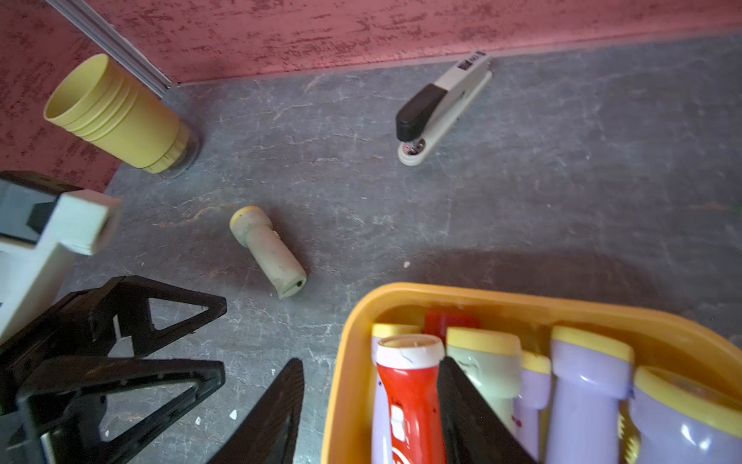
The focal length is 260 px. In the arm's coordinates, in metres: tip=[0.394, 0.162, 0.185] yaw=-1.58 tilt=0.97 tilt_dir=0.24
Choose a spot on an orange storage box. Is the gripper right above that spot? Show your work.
Orange storage box: pixel (637, 329)
Going straight down, the gripper lands at: (410, 372)
Offset right in the picture ≈ 0.138 m
Offset up in the picture ≈ 0.022 m
Picture right, in the arm's axes = (cos(yaw), sin(yaw)) = (cos(-1.58), sin(-1.58)) = (-0.009, -1.000)
Picture up, in the arm's axes = (-sin(yaw), cos(yaw)) = (1.000, -0.009)
Move = offset right · picture right + offset up · picture up = 0.138 · (-0.009, -1.000) + 0.022 · (1.000, -0.009) = (0.021, -0.138) m
Target = tip + move = (0.394, 0.162) + (0.021, -0.138) = (0.415, 0.024) m
Distance to move = √(0.021² + (-0.138)²) = 0.140 m
Lined up (within 0.02 m)? 0.140 ≥ 0.02, so no
